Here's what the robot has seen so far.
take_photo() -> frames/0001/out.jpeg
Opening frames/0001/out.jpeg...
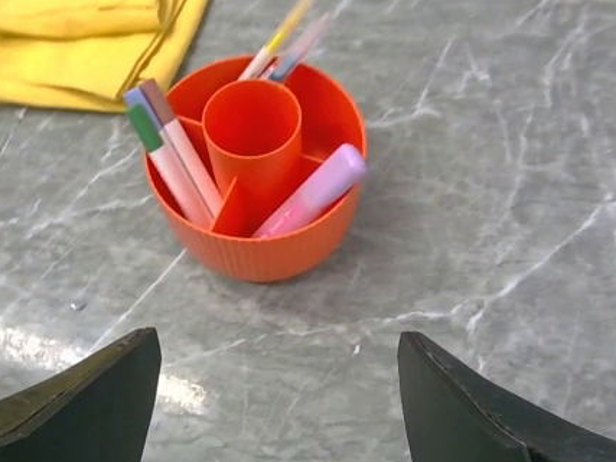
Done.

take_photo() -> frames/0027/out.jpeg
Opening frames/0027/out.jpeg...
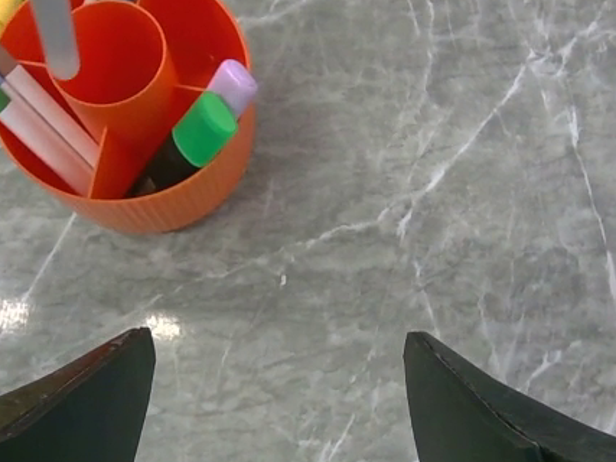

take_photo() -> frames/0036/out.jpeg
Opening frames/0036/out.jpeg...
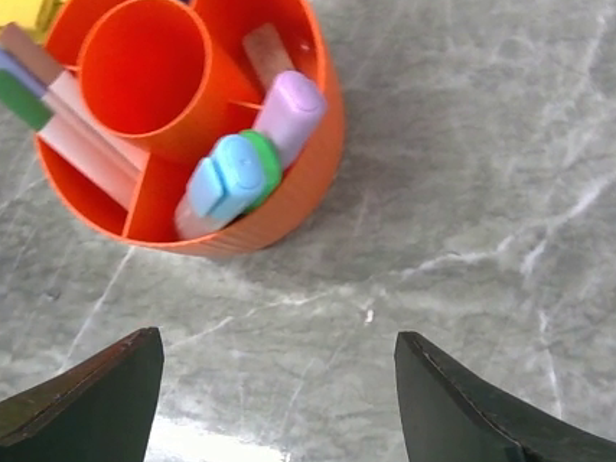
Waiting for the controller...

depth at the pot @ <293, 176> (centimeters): 26.1
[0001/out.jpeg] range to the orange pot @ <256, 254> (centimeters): 36.3
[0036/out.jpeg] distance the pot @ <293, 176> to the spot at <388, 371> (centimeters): 12.5
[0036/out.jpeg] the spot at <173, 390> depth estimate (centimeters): 34.2
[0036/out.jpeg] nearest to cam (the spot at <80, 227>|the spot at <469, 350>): spot at <469, 350>
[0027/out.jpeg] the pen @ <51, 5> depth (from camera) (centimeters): 21.4
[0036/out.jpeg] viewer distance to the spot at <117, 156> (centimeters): 29.2
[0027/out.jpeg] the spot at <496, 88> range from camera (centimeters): 42.7
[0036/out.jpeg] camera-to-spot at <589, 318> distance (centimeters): 29.0
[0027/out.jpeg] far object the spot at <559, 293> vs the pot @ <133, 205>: spot at <559, 293>
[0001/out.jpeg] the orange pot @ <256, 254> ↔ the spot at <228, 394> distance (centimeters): 11.1
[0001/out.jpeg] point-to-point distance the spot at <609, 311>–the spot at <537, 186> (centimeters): 11.6
